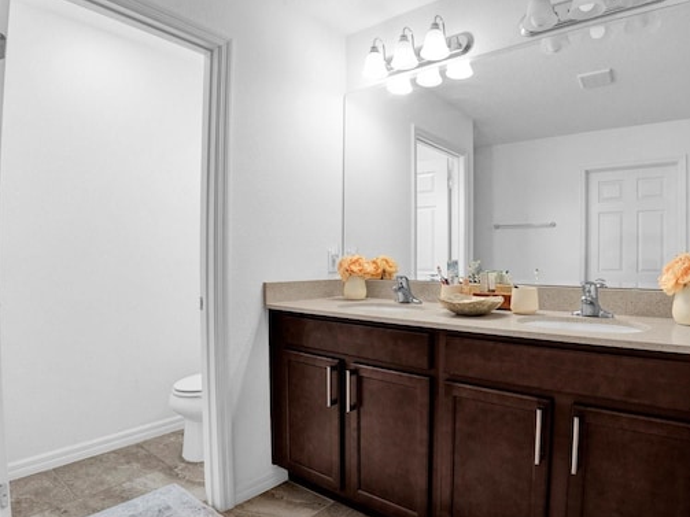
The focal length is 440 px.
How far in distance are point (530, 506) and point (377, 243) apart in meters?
1.51

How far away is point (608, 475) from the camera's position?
3.90ft

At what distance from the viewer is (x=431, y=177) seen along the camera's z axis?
7.43ft

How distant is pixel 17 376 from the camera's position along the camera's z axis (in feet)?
7.73

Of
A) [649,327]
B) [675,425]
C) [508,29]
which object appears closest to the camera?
[675,425]

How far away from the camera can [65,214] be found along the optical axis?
250cm

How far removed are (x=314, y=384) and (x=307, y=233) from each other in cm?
80

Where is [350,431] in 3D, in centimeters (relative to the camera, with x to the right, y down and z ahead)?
(3, 71, 182)

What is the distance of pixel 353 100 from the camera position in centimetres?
253

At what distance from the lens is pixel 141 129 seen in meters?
2.81

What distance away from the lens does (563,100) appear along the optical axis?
1.82m

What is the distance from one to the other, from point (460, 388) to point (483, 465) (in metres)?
0.26

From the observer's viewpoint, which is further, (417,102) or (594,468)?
(417,102)

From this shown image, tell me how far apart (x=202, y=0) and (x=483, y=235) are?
5.18 feet

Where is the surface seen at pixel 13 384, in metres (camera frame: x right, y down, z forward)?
(-1.64, 0.63, 2.34)

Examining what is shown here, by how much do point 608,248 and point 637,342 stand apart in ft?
2.27

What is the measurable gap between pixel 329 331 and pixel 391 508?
725mm

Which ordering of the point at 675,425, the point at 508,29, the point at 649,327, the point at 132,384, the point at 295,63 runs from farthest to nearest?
the point at 132,384 → the point at 295,63 → the point at 508,29 → the point at 649,327 → the point at 675,425

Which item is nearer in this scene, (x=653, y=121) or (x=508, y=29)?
(x=653, y=121)

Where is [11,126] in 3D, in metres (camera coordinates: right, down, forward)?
(-1.62, -0.64, 2.32)

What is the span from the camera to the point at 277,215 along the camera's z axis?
7.24 feet

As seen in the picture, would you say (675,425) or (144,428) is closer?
(675,425)

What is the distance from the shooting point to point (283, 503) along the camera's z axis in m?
2.00
